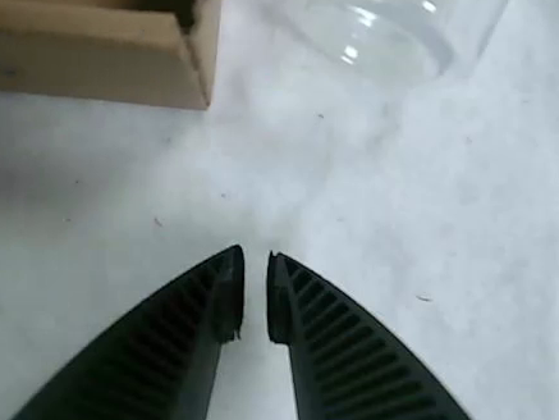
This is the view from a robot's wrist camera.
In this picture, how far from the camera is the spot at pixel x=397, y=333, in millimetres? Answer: 154 mm
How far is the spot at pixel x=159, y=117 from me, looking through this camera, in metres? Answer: 0.154 m
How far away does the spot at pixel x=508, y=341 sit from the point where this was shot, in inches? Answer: 6.1 in
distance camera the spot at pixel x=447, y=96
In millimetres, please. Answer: 157 mm
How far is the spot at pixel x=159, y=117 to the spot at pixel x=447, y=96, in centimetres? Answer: 7.7 cm
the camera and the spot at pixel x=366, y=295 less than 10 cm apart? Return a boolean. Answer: false
